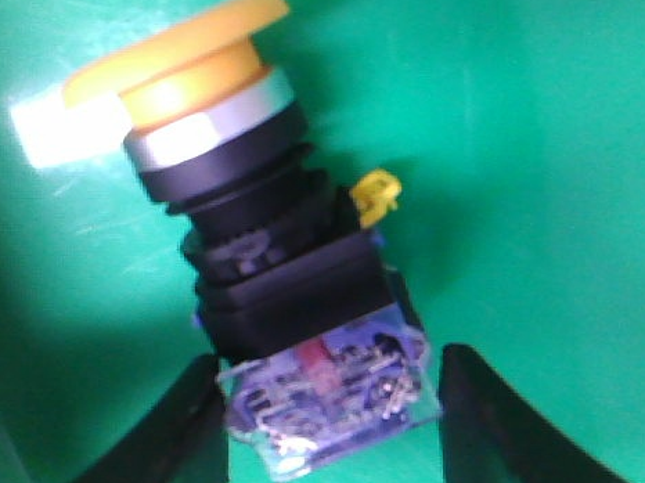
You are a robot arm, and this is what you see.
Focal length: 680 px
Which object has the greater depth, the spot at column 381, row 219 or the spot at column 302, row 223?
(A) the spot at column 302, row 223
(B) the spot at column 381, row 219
(B)
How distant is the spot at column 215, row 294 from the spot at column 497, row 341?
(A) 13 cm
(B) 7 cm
(B)
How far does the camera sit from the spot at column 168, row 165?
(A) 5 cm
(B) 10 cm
(B)
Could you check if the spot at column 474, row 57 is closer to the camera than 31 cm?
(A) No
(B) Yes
(B)
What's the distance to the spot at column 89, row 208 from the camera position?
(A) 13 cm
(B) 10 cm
(A)
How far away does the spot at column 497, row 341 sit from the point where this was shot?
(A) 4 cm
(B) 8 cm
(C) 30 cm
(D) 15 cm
(D)
